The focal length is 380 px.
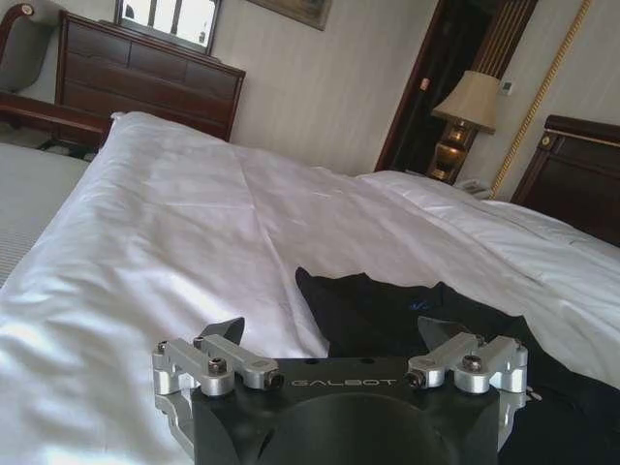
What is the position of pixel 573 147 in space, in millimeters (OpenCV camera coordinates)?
(1392, -483, 2017)

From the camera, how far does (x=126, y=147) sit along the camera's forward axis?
971mm

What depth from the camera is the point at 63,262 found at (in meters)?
0.440

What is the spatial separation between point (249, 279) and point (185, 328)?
129mm

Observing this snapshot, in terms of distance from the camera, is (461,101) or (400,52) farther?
(400,52)

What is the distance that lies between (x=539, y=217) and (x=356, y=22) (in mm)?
2349

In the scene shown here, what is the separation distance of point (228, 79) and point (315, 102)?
0.964m

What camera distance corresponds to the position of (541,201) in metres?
2.145

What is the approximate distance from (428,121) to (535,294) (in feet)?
10.106

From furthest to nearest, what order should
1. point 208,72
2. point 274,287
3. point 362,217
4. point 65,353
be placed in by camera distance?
point 208,72
point 362,217
point 274,287
point 65,353

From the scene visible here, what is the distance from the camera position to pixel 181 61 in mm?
2568

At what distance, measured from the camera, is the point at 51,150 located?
235.1 centimetres

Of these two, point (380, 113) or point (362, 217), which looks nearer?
point (362, 217)

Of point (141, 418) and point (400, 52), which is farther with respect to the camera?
point (400, 52)

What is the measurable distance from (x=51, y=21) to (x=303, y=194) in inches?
88.14

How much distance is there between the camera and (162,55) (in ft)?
8.266

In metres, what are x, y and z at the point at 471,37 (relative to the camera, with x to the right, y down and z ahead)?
(1.403, -1.772, 3.342)

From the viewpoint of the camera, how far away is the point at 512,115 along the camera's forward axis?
2444mm

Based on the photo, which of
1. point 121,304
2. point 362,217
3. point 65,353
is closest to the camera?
point 65,353

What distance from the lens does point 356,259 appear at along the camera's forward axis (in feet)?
2.409

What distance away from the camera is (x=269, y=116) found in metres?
3.358

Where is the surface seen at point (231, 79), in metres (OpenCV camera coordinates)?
(-0.574, -1.126, 2.707)

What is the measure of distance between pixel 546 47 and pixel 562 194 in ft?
3.134
